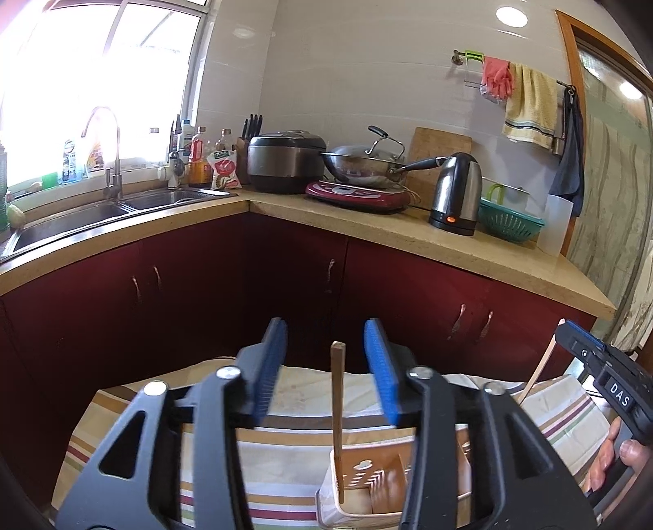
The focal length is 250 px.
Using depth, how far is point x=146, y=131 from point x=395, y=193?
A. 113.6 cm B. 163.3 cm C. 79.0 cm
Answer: A
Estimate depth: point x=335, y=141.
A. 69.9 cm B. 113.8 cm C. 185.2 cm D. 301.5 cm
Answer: B
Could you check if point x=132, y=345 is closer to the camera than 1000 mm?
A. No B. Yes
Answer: B
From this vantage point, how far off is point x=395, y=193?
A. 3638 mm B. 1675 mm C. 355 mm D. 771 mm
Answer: D
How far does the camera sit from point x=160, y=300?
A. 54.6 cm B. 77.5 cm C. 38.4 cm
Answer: A
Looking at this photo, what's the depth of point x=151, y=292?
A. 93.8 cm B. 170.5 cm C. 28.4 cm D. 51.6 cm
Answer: D
